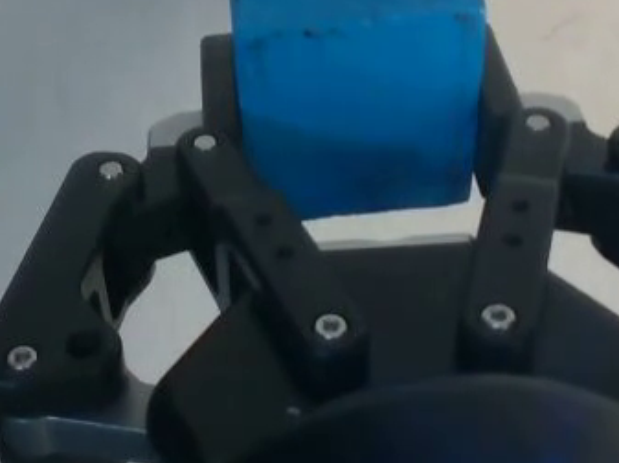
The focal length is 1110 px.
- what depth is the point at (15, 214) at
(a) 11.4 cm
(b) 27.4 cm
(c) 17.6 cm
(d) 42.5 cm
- d
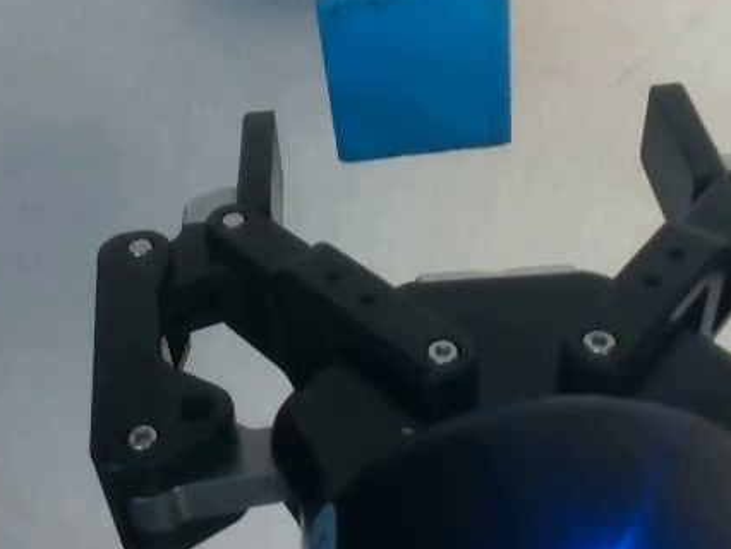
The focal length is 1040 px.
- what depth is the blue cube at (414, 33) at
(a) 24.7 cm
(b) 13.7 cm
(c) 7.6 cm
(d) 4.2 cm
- a
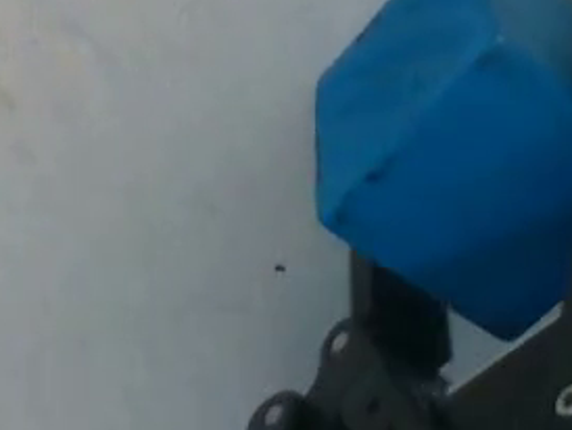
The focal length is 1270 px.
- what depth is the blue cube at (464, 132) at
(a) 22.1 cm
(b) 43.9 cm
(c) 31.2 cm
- a
